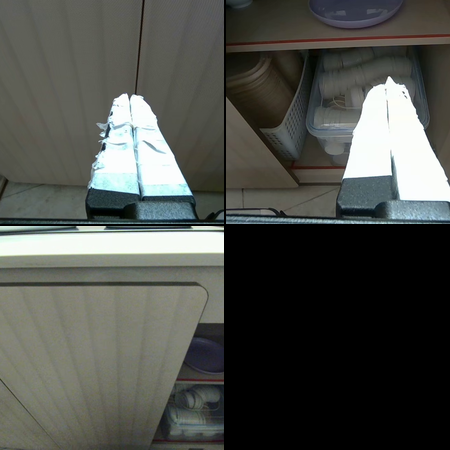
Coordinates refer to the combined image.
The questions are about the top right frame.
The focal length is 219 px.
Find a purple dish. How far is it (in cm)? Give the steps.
Location: (356, 3)
Endpoints: (309, 3), (401, 3)
Size in pixels = 401 - 309 = 92 px
Actual size ≈ 19.9 cm
Depth = focal length · actual size / size in pixels = 219 · 19.9 / 92 = 47.4 cm
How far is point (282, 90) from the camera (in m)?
0.595
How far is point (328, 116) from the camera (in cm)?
54.4
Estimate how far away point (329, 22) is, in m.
0.424
